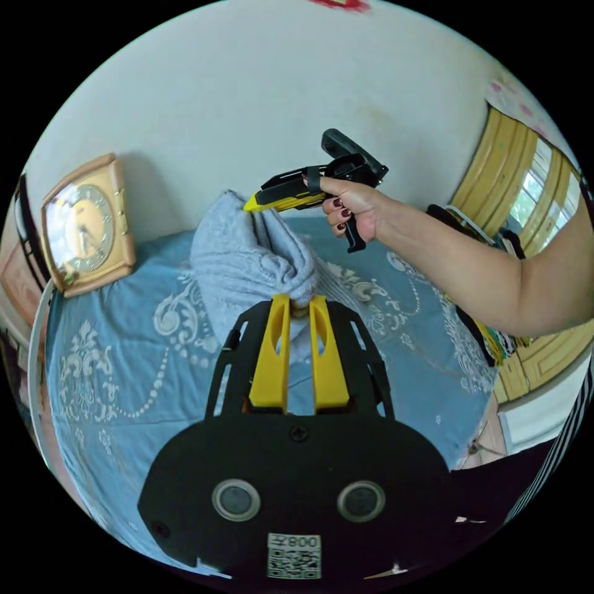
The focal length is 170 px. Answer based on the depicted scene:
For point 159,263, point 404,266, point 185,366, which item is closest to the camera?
point 185,366

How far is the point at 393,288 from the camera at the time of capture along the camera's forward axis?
1.960 feet

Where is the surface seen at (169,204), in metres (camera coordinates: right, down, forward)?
(-0.483, -0.360, 0.468)

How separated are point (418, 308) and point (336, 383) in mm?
660

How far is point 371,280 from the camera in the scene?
59.4cm

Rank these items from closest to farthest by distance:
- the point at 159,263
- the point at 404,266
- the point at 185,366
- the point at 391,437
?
the point at 391,437
the point at 185,366
the point at 159,263
the point at 404,266

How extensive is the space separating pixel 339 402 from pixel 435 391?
22.81 inches

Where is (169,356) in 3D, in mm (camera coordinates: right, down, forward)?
(-320, 131, 340)

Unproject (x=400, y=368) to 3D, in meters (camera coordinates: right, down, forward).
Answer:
(0.286, 0.188, 0.428)

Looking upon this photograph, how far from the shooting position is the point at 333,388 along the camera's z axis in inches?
2.66

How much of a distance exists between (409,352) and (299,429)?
543 mm

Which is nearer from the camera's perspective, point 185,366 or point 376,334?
point 185,366

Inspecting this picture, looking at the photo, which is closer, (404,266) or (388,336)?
(388,336)

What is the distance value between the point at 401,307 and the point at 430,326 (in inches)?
5.72

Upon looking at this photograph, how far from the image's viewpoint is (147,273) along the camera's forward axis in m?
0.445

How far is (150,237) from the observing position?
1.709 feet

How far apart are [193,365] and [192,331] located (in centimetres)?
8.9

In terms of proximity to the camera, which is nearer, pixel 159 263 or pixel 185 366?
pixel 185 366

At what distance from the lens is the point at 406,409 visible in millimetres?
365

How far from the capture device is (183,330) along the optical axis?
0.381 metres

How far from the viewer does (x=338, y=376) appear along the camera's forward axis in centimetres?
7.2

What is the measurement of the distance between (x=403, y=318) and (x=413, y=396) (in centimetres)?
25.6

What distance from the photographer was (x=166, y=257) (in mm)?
492
